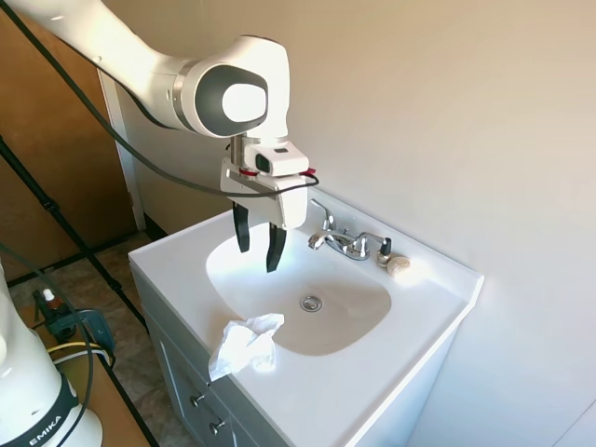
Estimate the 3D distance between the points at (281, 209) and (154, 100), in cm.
22.1
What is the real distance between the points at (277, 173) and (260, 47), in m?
0.16
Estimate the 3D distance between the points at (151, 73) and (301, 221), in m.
0.28
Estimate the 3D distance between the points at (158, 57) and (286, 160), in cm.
21.6
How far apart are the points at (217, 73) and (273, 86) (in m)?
0.10
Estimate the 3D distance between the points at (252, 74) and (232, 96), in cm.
5.0
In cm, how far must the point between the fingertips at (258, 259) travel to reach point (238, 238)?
5.4
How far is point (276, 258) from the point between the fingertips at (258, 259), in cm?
5.7
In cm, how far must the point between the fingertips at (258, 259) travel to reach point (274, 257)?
5.9
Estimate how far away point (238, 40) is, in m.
0.49
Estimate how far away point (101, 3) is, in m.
0.40
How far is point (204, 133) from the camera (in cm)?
46.8
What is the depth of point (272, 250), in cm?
58.8
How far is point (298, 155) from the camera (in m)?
0.54
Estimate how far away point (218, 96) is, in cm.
43.1
